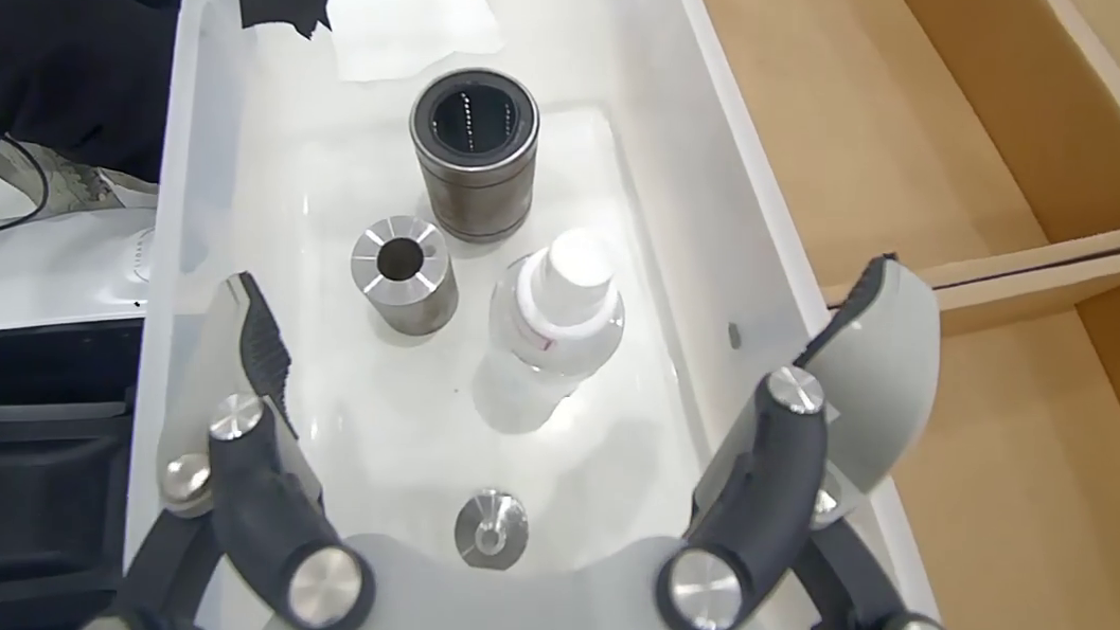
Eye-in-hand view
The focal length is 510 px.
Q1. Would the bottle at (557, 313) need a longer hook than the metal cylinder at (473, 123) to pull it in to the camera?
A1. No

Q2. Pulled directly away from the camera, would the silver cylinder at (402, 263) lead the way ahead of the bottle at (557, 313)?
A2. Yes

